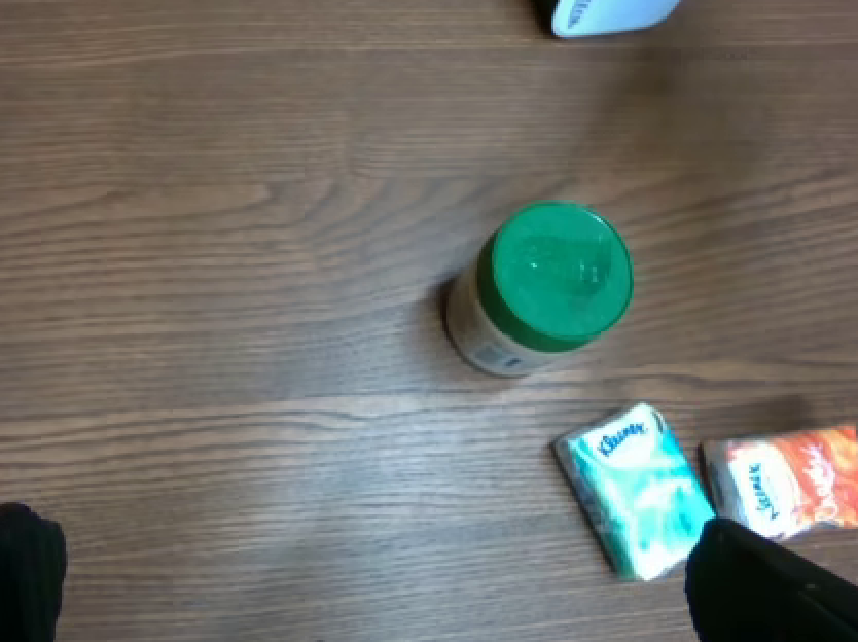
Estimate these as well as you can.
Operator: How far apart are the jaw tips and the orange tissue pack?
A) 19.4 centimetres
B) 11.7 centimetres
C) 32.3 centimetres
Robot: C
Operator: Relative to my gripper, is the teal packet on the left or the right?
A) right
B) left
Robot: A
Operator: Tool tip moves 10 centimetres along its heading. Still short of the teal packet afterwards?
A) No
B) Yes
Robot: B
